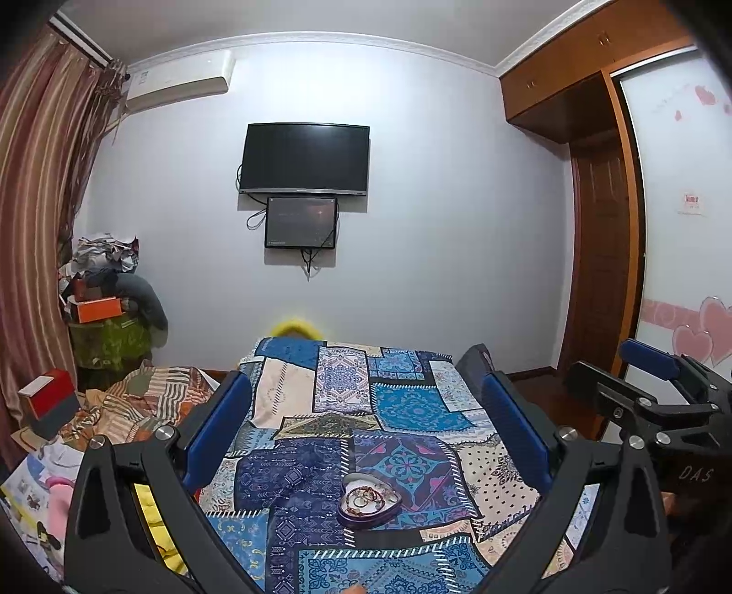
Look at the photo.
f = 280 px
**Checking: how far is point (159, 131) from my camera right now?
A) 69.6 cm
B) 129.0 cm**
B) 129.0 cm

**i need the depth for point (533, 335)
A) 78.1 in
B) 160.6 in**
A) 78.1 in

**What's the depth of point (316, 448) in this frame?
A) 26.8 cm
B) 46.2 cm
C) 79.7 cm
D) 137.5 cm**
B) 46.2 cm

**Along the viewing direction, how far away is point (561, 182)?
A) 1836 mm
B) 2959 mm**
A) 1836 mm

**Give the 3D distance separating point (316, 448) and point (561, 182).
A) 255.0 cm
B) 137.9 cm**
A) 255.0 cm

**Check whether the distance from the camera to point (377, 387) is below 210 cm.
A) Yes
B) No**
A) Yes

